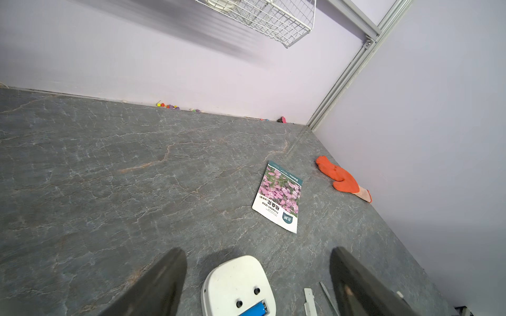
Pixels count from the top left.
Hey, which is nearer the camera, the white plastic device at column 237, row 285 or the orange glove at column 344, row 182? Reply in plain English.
Between the white plastic device at column 237, row 285 and the orange glove at column 344, row 182, the one closer to the camera is the white plastic device.
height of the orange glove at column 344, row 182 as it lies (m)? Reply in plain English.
In this pose, the height of the orange glove at column 344, row 182 is 0.021 m.
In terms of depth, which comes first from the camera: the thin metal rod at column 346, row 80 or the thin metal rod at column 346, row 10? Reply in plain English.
The thin metal rod at column 346, row 80 and the thin metal rod at column 346, row 10 differ in depth, and the closer of them is the thin metal rod at column 346, row 10.
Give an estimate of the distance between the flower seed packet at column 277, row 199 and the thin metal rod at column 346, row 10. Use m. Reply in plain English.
A string stretched from the flower seed packet at column 277, row 199 to the thin metal rod at column 346, row 10 would measure 0.539 m.
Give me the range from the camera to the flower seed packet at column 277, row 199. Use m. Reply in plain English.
The estimated depth of the flower seed packet at column 277, row 199 from the camera is 0.423 m.
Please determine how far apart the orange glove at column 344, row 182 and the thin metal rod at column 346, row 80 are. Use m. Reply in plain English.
The orange glove at column 344, row 182 and the thin metal rod at column 346, row 80 sit about 0.403 m from each other.
